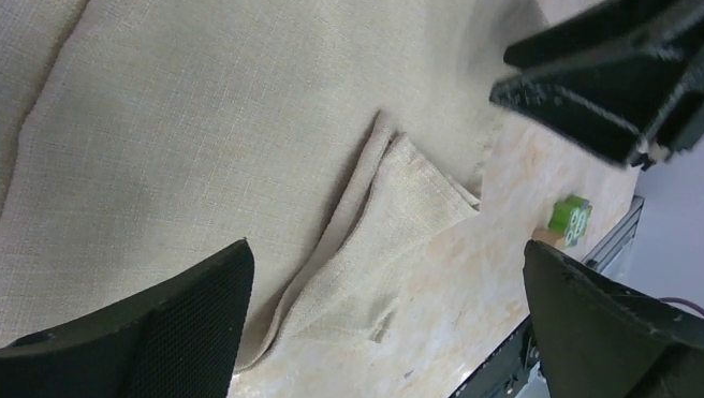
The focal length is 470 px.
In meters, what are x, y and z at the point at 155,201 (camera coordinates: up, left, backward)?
(-0.001, 0.070, -0.172)

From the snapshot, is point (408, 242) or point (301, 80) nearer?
point (301, 80)

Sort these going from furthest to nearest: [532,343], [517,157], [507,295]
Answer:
[532,343]
[507,295]
[517,157]

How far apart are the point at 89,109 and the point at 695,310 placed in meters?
0.935

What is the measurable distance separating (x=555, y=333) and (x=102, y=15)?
157 millimetres

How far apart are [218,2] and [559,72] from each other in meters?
0.161

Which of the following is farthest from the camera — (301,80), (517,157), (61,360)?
(517,157)

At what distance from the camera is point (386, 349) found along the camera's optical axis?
32.0 cm

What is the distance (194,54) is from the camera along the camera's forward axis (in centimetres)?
16.4

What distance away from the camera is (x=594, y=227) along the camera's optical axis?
59.4cm

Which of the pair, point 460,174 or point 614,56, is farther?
point 460,174

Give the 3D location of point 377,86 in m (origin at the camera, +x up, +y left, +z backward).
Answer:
(0.056, -0.013, -0.231)

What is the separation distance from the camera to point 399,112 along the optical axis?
9.77 inches

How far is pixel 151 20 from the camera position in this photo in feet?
0.496

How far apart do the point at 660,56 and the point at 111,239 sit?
23.2 centimetres

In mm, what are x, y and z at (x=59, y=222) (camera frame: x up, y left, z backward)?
(-7, 92, -153)

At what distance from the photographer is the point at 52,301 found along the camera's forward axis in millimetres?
160

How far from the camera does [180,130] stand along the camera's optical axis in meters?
0.170

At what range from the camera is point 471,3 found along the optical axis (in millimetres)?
261

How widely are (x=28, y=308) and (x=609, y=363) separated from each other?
0.551ft

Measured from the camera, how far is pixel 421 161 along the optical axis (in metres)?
0.267

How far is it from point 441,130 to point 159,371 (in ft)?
0.732

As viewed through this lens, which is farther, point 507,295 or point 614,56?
point 507,295
